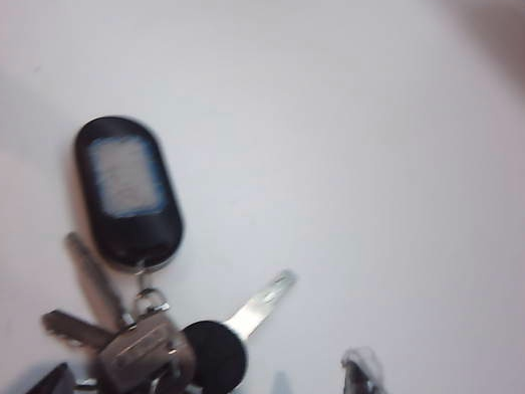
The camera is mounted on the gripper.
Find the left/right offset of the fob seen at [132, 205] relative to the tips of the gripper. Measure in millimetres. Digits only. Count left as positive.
41

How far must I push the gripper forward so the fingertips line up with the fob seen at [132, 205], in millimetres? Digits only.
85

